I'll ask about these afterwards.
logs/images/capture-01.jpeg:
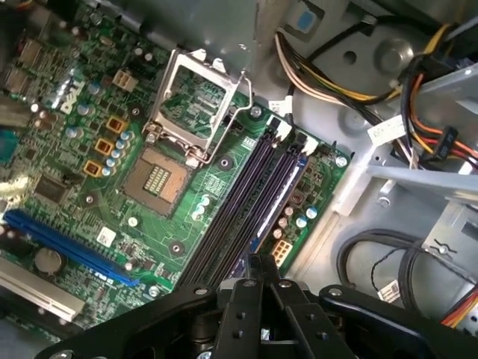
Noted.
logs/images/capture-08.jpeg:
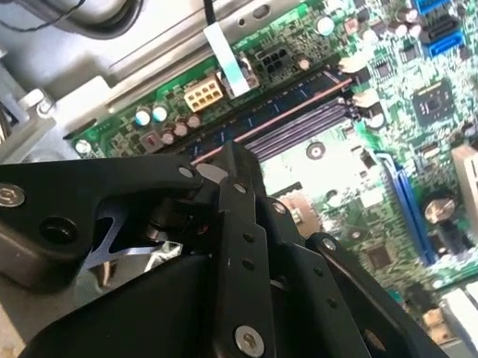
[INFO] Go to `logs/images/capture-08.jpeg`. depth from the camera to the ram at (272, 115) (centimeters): 17.7
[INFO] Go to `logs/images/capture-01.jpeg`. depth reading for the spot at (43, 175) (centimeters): 21.8
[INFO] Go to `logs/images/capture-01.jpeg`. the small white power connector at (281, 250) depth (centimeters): 21.2
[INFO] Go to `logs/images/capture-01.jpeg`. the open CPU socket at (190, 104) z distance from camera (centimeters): 21.3
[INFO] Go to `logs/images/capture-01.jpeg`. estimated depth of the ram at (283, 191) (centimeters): 19.7
